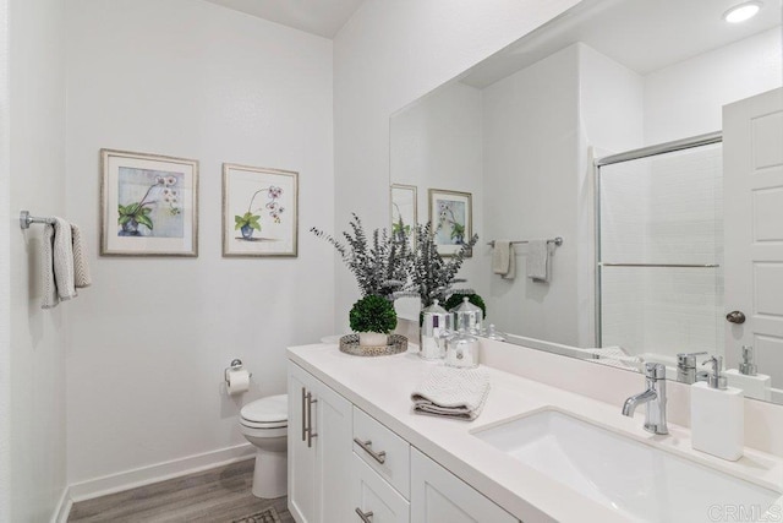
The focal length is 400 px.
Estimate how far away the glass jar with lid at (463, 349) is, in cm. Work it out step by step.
Edges: (461, 330), (461, 368)
True size ≈ 14.0 cm
Size in the image = 368 - 330 = 38 px
Distance = focal length * true size / size in the image = 400 * 14.0 / 38 = 147.4 cm
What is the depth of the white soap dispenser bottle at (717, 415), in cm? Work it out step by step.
Edges: (717, 356), (717, 457)
True size ≈ 20.4 cm
Size in the image = 457 - 356 = 101 px
Distance = focal length * true size / size in the image = 400 * 20.4 / 101 = 80.8 cm
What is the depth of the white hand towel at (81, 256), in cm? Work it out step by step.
Edges: (76, 224), (80, 288)
True size ≈ 27.5 cm
Size in the image = sqrt((80 - 76)^2 + (288 - 224)^2) = 64 px
Distance = focal length * true size / size in the image = 400 * 27.5 / 64 = 171.9 cm
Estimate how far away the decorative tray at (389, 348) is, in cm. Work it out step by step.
Edges: (338, 345), (408, 345)
True size ≈ 30.6 cm
Size in the image = 408 - 338 = 70 px
Distance = focal length * true size / size in the image = 400 * 30.6 / 70 = 174.9 cm
